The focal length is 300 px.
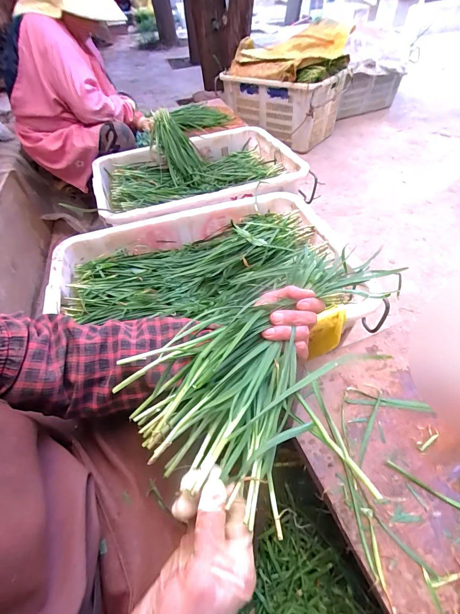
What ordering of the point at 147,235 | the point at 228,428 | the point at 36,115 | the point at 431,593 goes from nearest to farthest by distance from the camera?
the point at 228,428 < the point at 431,593 < the point at 147,235 < the point at 36,115

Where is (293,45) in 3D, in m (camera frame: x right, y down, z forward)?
(0.344, -1.407, 1.603)

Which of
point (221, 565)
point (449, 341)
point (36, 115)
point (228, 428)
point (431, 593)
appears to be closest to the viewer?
point (221, 565)

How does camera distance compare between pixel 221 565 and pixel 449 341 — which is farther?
pixel 449 341

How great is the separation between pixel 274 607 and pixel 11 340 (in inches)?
25.84

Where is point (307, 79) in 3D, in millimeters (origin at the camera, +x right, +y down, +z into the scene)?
(404, -1182, 1545)

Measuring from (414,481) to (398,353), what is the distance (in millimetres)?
238

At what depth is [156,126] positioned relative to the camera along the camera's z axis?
1.11 meters

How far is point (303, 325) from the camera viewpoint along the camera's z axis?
0.35m

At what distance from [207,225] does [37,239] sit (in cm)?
83.3

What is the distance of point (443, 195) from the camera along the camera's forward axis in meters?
1.38

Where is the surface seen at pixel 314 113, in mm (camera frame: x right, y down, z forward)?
(465, -1070, 1642)

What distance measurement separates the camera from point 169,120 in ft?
3.56

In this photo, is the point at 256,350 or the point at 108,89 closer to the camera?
the point at 256,350

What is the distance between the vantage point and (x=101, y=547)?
31.4cm

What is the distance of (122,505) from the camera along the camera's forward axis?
344 millimetres

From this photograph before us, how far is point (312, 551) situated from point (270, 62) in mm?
2071

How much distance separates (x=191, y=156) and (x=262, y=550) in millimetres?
1263

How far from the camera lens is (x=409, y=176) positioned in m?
1.52

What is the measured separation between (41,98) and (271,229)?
95.0cm

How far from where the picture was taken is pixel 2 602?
0.18 meters

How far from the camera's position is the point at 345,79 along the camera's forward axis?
1.72 metres

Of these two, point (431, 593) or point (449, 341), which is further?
point (449, 341)
